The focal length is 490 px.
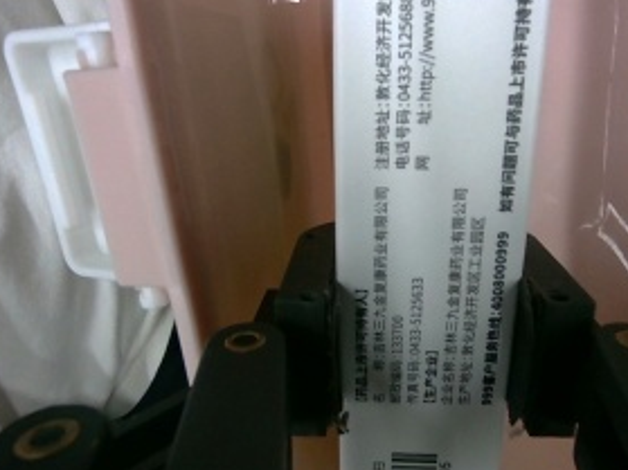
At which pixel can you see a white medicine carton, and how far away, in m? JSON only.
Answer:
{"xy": [424, 131], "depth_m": 0.073}

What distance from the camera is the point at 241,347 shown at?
69 mm

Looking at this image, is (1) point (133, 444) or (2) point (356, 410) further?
(2) point (356, 410)

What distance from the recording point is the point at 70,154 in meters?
0.097

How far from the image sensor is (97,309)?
258mm

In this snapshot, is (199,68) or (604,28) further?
(604,28)

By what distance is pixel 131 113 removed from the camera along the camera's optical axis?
0.220 feet

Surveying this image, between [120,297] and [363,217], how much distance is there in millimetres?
219

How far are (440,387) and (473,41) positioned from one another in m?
0.058

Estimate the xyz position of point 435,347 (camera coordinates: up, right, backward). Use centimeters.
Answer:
(-2.0, 2.1, -8.3)

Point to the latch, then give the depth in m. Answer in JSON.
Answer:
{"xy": [64, 154], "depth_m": 0.097}

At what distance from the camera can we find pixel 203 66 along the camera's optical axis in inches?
3.20

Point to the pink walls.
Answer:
[221, 131]

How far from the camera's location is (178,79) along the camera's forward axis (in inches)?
2.90

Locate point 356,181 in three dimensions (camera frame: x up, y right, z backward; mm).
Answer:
(8, 7, -76)

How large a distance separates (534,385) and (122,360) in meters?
0.262

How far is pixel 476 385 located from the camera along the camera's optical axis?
0.276 ft

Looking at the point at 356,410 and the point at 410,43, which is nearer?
the point at 410,43

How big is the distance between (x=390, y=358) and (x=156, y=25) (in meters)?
0.063

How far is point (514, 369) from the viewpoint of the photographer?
80mm
